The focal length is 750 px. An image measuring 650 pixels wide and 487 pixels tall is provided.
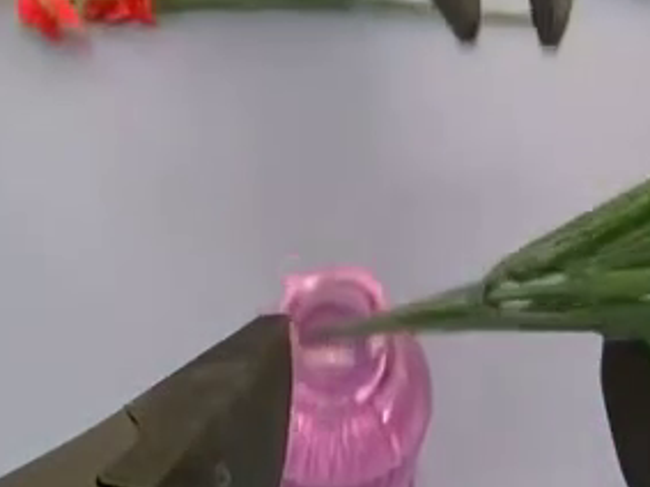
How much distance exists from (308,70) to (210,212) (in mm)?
113

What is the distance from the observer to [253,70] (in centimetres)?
42.3

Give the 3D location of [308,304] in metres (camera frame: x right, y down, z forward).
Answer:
(-0.004, 0.015, 0.190)

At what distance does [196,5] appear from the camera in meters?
0.454

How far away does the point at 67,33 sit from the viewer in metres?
0.437

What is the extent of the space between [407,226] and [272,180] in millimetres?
72

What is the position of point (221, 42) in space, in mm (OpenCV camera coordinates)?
(-59, -117, 436)

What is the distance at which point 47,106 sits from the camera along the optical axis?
40.3 cm

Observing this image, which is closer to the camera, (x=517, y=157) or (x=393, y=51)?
(x=517, y=157)

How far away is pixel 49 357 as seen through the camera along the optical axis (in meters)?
0.318

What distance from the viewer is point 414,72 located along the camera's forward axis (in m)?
0.424

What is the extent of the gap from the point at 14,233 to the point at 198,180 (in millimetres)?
87

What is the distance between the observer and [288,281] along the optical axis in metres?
0.341

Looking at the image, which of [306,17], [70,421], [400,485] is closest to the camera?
[400,485]

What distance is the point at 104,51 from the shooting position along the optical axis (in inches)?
16.89

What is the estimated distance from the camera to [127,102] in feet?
1.334

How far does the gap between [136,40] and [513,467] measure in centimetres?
31.1

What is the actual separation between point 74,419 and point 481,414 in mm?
163

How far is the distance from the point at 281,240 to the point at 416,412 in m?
0.159

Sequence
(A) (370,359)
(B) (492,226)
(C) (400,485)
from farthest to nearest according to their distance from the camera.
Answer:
1. (B) (492,226)
2. (C) (400,485)
3. (A) (370,359)

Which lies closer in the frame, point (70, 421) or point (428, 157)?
point (70, 421)

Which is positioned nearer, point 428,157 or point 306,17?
point 428,157

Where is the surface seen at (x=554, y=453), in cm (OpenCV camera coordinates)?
(9.2, 8.4, 29.4)
